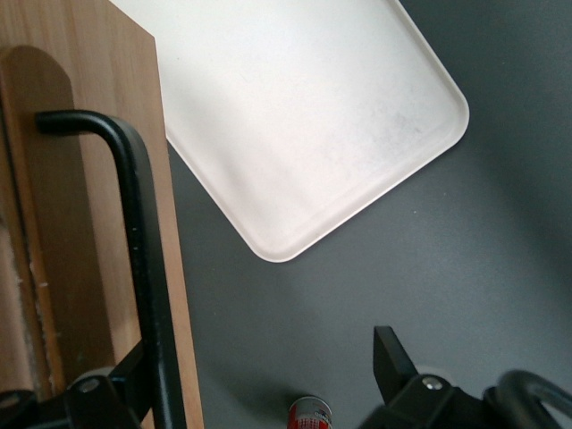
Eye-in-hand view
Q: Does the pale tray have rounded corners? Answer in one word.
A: Yes
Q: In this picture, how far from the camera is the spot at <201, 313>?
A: 41.3 centimetres.
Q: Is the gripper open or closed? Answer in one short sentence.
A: The gripper is open.
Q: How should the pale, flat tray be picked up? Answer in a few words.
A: Grip its rim and keep it level.
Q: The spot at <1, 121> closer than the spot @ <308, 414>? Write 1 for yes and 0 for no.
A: 1
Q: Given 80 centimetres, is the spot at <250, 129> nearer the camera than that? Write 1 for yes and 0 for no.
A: 1
